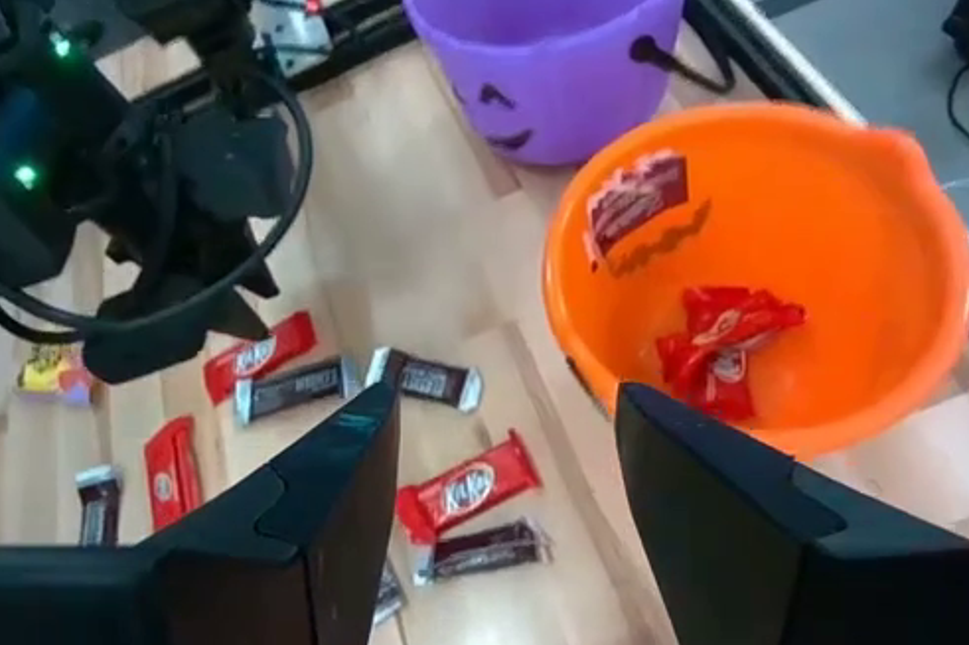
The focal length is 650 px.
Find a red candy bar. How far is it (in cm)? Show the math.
Pixel: (437, 501)
Edges: (403, 522), (527, 457)
Size in the image = √((527 − 403)² + (522 − 457)²) = 140 px
Actual size ≈ 8.3 cm
Distance from the camera = focal length × actual size ÷ size in the image = 650 × 8.3 ÷ 140 = 38.5 cm
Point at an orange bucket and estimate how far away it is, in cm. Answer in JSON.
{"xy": [810, 214], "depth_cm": 31.9}
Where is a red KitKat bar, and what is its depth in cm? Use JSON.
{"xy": [174, 488], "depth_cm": 42.7}
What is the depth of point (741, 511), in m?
0.07
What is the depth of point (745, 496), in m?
0.07
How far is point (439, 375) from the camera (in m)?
0.42
